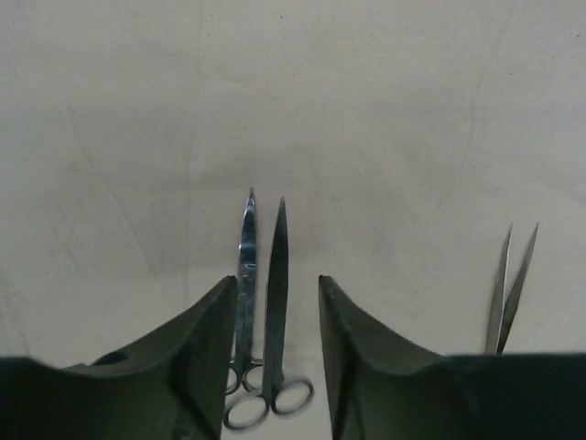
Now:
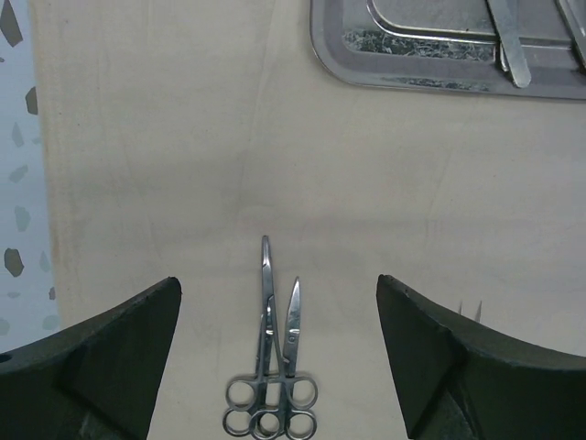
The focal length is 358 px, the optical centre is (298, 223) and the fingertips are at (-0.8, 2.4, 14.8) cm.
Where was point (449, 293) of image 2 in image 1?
[499, 214]
